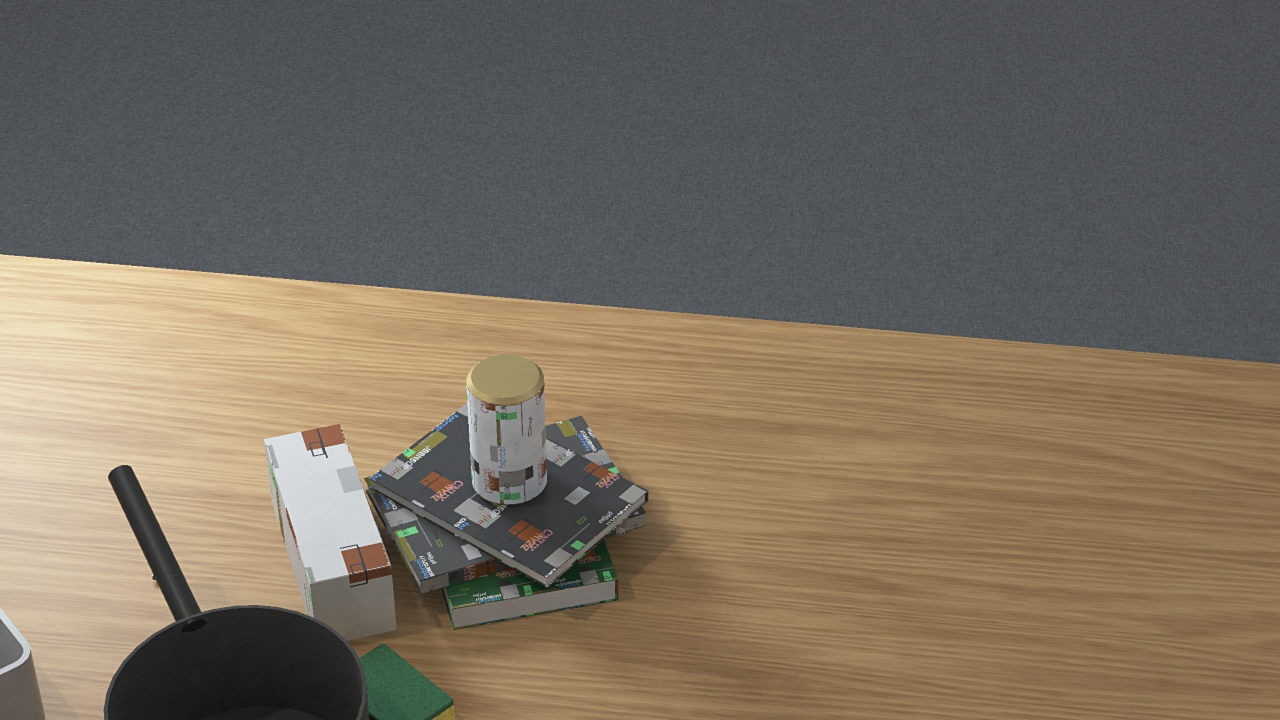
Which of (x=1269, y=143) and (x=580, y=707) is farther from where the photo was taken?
(x=1269, y=143)

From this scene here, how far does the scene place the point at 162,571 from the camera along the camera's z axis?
2000mm

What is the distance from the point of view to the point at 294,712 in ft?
6.698

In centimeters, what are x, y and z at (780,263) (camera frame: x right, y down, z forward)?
(22.8, -15.6, 403.0)

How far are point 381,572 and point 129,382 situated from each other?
1.436ft

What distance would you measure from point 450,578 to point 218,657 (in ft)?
0.719

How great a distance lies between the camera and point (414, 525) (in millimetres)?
2162

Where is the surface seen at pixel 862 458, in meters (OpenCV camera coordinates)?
(0.205, 0.091, 2.294)

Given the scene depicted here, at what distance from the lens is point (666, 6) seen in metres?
4.654

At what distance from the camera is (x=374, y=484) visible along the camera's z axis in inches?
86.37

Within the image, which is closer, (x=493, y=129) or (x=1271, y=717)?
(x=1271, y=717)

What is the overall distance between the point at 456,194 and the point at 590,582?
212.0 centimetres

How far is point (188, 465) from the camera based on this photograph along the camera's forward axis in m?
2.285

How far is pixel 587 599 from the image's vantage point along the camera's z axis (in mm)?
2142

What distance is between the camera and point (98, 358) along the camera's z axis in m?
2.407

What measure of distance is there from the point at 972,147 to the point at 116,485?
8.186 feet

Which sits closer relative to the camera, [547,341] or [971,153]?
[547,341]
